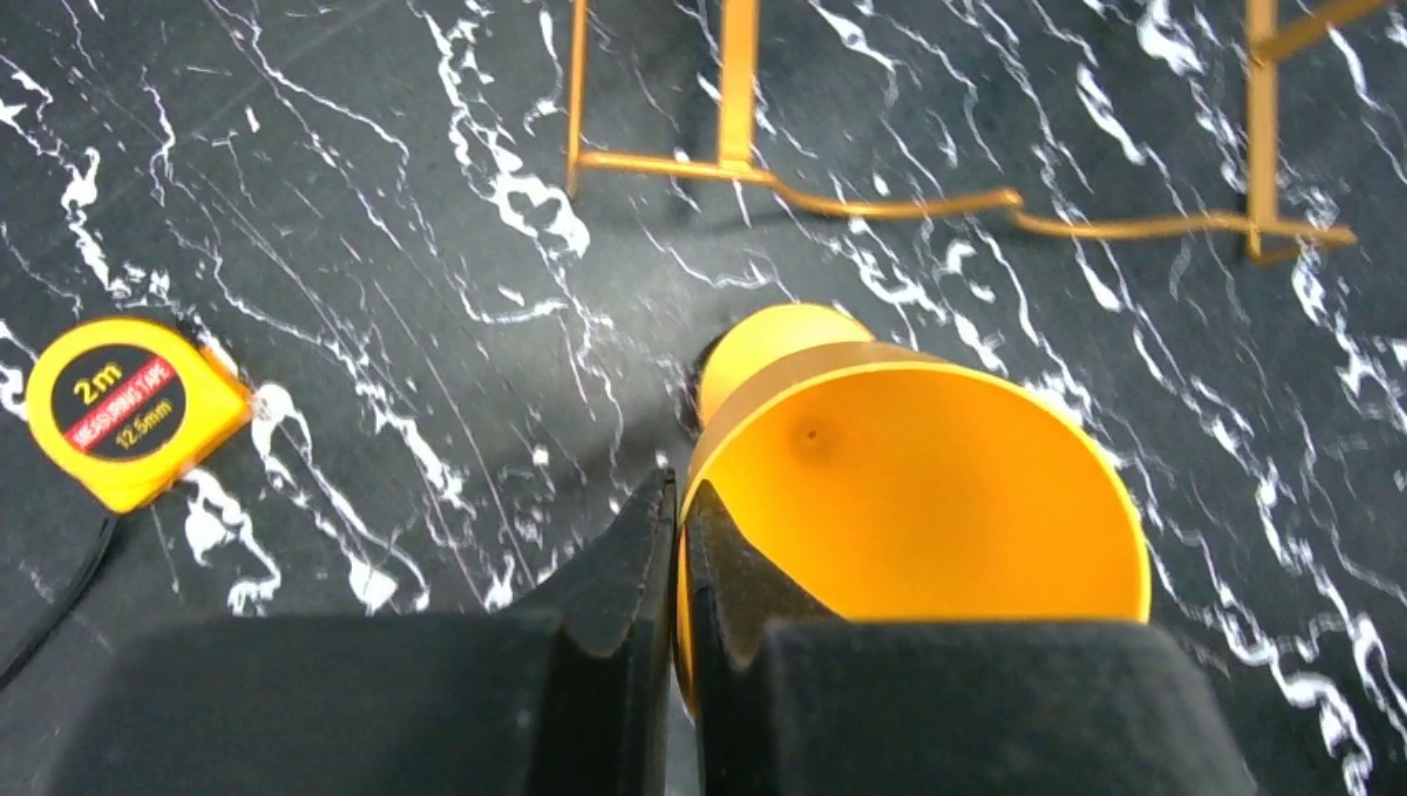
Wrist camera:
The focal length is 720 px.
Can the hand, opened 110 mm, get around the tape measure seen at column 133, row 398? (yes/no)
Yes
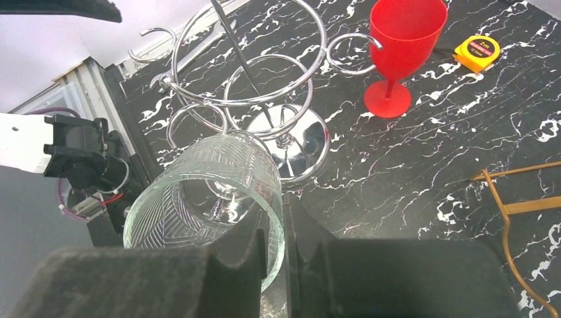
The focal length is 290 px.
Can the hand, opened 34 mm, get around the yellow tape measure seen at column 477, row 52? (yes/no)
No
